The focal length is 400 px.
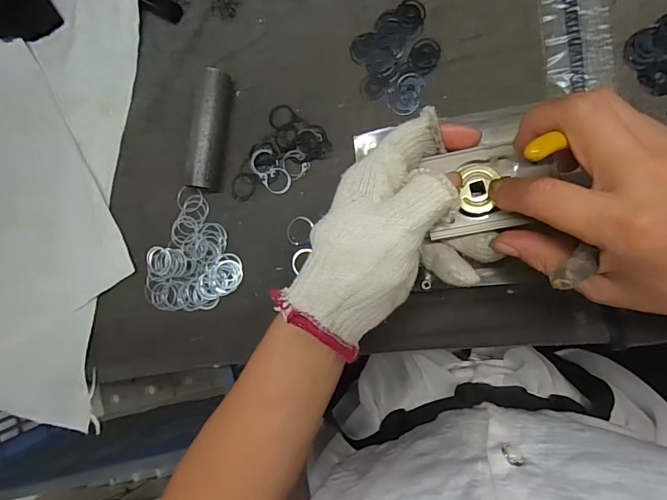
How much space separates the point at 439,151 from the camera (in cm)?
23.8

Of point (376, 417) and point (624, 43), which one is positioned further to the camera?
point (376, 417)

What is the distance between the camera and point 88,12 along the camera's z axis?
0.369m

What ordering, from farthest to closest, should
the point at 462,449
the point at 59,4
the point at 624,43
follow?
the point at 59,4, the point at 624,43, the point at 462,449

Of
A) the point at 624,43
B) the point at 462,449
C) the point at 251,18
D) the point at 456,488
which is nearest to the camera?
the point at 456,488

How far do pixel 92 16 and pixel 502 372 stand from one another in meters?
0.471

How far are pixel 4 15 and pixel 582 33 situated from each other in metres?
0.477

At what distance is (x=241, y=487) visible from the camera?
24.6cm

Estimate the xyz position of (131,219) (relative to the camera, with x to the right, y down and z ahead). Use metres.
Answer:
(-0.169, -0.026, 0.357)

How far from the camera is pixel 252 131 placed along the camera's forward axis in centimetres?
33.9

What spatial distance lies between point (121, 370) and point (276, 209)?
0.192 m

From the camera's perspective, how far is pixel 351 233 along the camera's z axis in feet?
0.680

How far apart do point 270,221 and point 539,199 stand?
0.211m

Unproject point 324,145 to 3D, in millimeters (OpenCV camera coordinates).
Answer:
(-6, -83, 321)

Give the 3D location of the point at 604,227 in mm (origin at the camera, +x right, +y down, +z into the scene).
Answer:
(115, -9, 162)

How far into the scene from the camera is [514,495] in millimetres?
186

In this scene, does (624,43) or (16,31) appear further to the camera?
(16,31)

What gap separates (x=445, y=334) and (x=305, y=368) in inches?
4.67

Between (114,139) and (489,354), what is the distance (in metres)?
0.396

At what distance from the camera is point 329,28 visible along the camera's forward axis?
32.3 cm

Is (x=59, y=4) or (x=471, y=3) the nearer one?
(x=471, y=3)

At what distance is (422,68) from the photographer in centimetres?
30.5

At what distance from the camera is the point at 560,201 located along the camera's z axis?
0.576ft
